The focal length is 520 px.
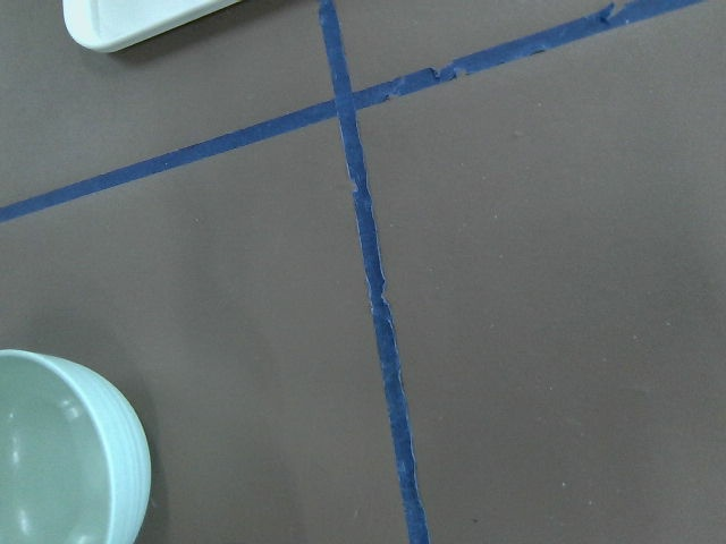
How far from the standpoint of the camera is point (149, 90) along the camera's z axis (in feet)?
1.050

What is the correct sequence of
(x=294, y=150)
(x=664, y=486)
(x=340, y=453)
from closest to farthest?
(x=664, y=486)
(x=340, y=453)
(x=294, y=150)

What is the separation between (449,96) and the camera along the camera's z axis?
261 mm

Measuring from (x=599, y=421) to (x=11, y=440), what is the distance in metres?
0.319

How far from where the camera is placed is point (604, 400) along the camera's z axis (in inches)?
8.98

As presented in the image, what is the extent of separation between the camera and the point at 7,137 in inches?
13.99

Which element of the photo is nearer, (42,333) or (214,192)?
(214,192)

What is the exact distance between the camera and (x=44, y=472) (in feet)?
0.989

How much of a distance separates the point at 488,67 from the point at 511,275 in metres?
0.103

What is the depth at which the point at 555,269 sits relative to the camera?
9.40 inches

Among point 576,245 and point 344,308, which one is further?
point 344,308

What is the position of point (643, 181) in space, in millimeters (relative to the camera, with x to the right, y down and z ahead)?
(123, -39, 230)

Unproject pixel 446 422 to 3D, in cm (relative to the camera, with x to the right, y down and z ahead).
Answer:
(3.9, 7.2, 24.8)

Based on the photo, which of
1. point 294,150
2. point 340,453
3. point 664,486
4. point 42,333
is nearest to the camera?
point 664,486

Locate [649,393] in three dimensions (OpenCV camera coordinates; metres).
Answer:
(0.121, 0.053, 0.223)

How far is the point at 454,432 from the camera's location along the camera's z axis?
0.246m

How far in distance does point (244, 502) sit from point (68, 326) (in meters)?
0.156

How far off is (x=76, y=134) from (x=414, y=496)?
0.298m

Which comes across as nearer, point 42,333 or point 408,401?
point 408,401

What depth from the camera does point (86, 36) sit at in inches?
12.79

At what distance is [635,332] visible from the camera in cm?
22.6

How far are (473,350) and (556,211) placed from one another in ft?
0.246

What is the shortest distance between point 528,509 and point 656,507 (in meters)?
0.052
